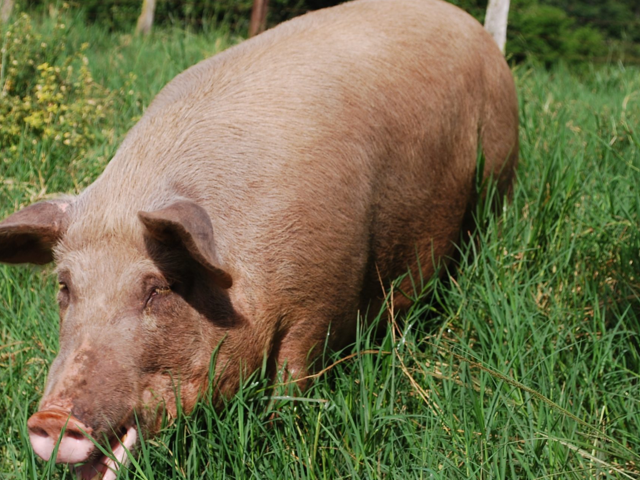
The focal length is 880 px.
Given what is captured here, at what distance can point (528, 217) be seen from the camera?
165 inches

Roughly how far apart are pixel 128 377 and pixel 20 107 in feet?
10.1

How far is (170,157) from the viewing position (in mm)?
3019

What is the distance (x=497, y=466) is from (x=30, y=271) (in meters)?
2.27

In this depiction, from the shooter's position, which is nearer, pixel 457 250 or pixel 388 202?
pixel 388 202

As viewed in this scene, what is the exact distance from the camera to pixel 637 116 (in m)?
5.92

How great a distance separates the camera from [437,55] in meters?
3.91

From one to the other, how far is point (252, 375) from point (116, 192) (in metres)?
0.76

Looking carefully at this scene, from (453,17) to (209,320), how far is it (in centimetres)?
227

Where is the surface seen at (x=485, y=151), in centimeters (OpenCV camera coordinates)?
(78, -42, 418)

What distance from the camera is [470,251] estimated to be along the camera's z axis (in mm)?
4309

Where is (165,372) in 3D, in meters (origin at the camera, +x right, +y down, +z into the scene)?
(-0.48, 0.41, 2.71)

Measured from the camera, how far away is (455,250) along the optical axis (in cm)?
419

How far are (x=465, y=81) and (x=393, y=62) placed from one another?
494 millimetres

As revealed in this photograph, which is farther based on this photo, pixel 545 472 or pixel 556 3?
pixel 556 3

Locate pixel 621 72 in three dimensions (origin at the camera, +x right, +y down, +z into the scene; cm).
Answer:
(264, -146, 785)

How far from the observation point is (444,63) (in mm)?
3912

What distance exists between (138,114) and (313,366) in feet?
10.2

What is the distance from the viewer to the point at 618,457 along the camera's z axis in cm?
265

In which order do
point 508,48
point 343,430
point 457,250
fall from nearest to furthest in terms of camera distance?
1. point 343,430
2. point 457,250
3. point 508,48

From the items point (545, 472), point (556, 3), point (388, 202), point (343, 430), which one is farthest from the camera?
point (556, 3)

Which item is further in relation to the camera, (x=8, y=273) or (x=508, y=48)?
(x=508, y=48)

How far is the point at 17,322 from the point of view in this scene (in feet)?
11.4
